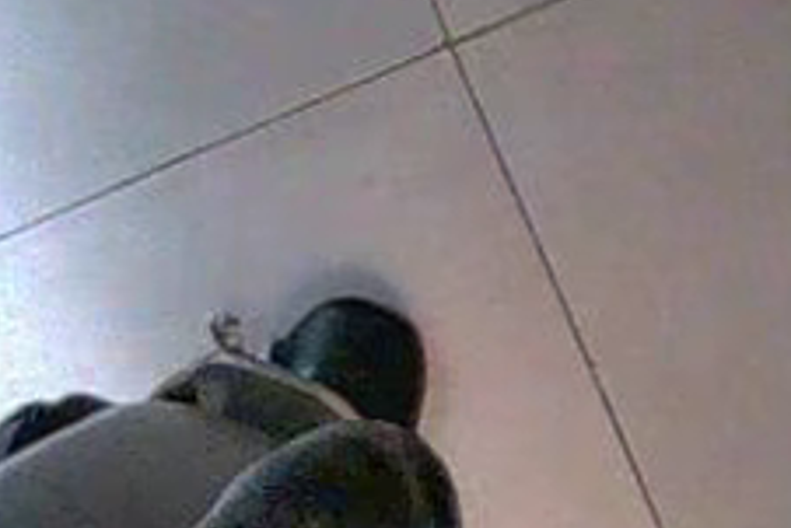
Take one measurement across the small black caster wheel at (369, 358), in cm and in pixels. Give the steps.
Real size ≈ 6.1 cm
Edge pixels: (301, 318), (422, 389)
Size in the image = sqrt((422 - 301)^2 + (389 - 318)^2) = 140 px
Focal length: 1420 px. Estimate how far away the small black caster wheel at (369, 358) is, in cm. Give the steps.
Distance = focal length * real size / size in the image = 1420 * 6.1 / 140 = 61.9 cm
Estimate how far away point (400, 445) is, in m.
0.100
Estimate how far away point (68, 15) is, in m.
0.603
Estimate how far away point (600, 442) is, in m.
0.645
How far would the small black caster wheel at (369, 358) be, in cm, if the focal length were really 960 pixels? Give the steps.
Distance = focal length * real size / size in the image = 960 * 6.1 / 140 = 41.8 cm
